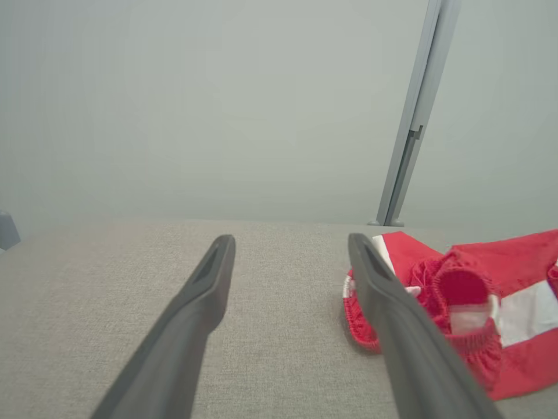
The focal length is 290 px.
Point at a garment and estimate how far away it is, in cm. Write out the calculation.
Position in the image: (517, 294)
Opposite edges: (514, 238), (536, 390)
Apparent size = √((536 − 514)² + (390 − 238)²) = 154 px
Actual size ≈ 13.8 cm
Depth = focal length × actual size ÷ apparent size = 290 × 13.8 ÷ 154 = 26.0 cm
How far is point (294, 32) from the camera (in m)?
0.570
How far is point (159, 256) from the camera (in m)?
0.339
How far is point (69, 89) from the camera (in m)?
0.564
